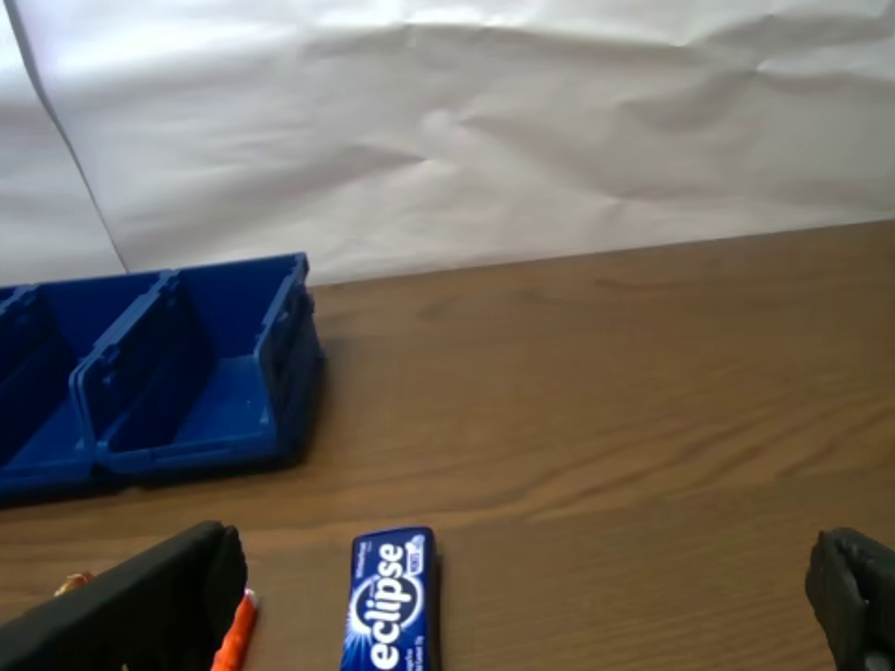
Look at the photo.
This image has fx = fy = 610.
If the gripper must avoid moving toward the blue pack, should it shift right or left in the camera image?
Answer:
right
In the camera's view, which way, left or right, should the blue pack be pushed to move it toward the gripper?
Answer:
right
Would the blue tray at (x=131, y=375) sit on the right once the photo is rotated through 180 degrees?
Answer:
yes
